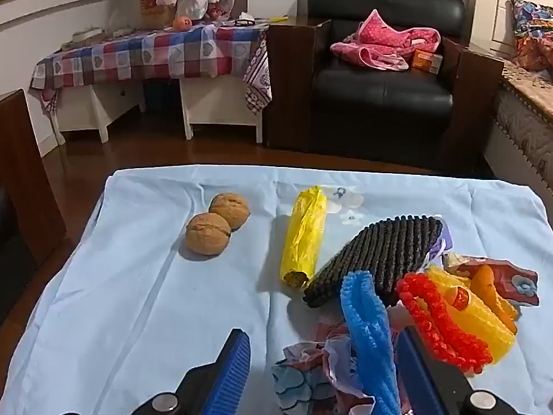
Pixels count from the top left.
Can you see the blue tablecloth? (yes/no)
yes

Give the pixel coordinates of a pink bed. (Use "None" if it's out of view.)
None

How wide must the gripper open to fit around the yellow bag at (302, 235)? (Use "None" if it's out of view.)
1.1 inches

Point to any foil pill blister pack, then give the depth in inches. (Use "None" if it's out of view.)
None

